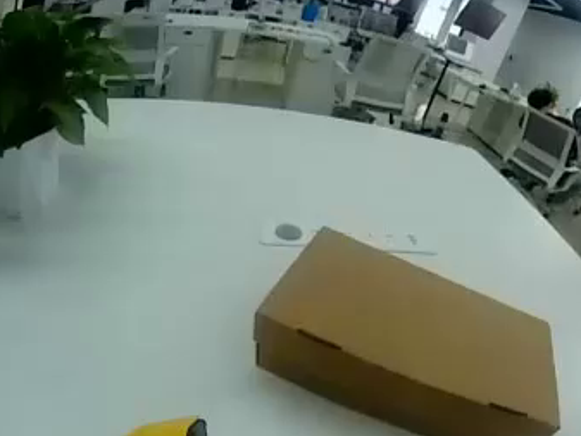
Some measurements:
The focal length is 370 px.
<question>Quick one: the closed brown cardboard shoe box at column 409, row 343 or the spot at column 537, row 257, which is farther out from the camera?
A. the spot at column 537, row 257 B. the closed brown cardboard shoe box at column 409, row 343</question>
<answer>A</answer>
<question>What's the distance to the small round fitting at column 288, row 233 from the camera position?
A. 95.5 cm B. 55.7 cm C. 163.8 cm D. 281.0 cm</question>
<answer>B</answer>
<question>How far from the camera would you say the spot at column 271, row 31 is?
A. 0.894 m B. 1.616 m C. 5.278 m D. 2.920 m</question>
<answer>D</answer>
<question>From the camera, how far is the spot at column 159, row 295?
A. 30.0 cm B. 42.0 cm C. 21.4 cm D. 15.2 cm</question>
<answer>B</answer>
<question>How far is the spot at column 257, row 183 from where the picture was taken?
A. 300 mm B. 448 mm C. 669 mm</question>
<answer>C</answer>
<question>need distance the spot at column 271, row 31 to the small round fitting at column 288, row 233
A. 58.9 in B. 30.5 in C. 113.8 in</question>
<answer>C</answer>
